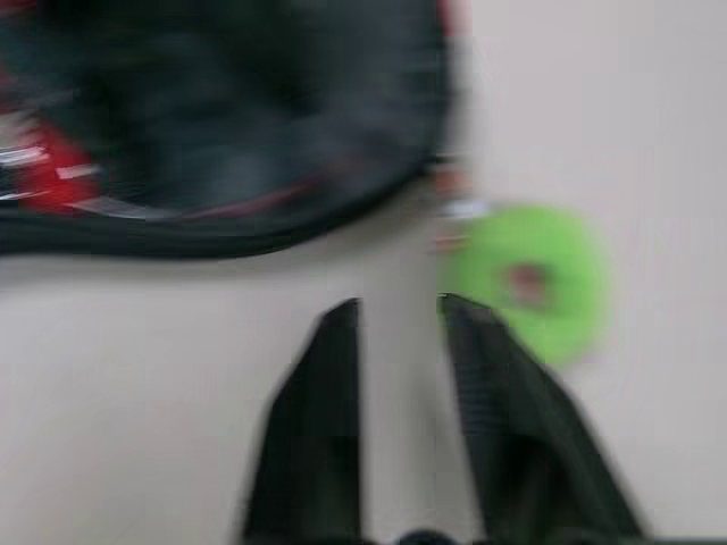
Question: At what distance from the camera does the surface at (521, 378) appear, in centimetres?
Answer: Estimated at 7.1cm.

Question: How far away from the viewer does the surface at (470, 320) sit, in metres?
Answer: 0.086m or so.

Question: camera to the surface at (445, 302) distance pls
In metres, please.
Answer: I'd estimate 0.098m.

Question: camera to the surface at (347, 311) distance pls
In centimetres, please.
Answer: 9.3cm or so.

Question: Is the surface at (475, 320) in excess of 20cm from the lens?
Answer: No

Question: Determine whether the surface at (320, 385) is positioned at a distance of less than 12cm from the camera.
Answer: Yes

